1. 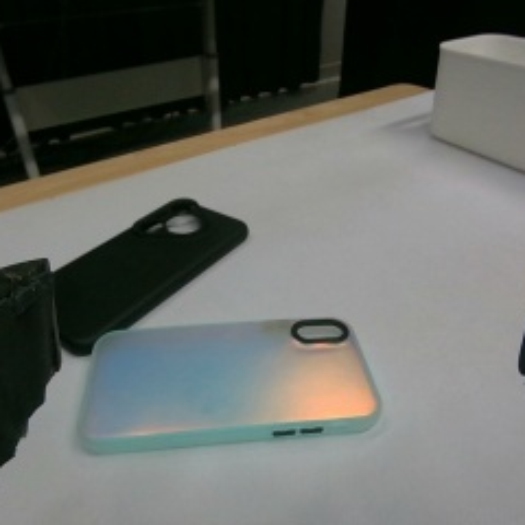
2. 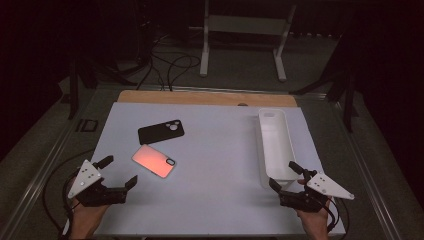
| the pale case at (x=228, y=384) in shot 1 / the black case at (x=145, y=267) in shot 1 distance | 0.12 meters |
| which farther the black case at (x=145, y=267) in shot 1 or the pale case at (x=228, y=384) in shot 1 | The black case |
